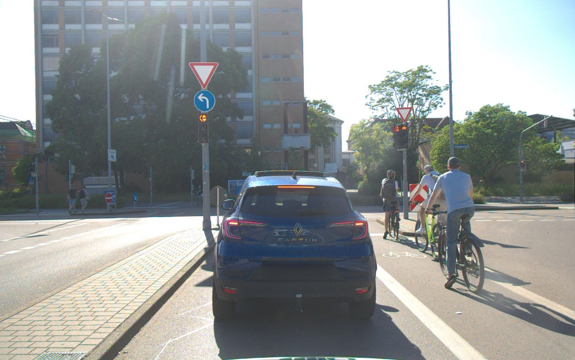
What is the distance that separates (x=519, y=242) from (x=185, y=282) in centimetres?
841

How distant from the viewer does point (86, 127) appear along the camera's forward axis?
1945 inches

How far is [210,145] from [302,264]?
159 feet

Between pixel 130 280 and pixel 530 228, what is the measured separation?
1224cm

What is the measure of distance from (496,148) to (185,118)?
30.7 meters

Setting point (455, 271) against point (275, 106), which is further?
point (275, 106)

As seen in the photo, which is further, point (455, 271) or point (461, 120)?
point (461, 120)

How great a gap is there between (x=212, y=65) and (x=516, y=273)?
947 cm

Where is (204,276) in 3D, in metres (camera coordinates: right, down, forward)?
(-1.37, 1.48, 7.55)

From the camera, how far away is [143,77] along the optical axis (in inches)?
1946

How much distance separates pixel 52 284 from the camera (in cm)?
721

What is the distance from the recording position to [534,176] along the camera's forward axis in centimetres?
5026

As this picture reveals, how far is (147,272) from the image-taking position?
7.41 meters

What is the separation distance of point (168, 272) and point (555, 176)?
5902 cm

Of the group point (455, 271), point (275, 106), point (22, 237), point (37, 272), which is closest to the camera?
point (455, 271)

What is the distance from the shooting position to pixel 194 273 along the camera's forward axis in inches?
307

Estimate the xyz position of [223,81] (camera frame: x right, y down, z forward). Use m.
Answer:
(-7.69, -10.20, 53.99)

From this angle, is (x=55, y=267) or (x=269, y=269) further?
(x=55, y=267)

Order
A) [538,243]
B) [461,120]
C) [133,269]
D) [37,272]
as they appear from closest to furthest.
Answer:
[133,269] < [37,272] < [538,243] < [461,120]

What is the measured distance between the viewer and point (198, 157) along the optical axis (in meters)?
52.3

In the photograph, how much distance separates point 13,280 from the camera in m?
7.61

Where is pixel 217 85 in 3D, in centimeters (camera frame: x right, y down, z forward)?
(-839, -971, 5425)

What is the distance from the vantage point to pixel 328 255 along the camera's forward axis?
4.85 meters
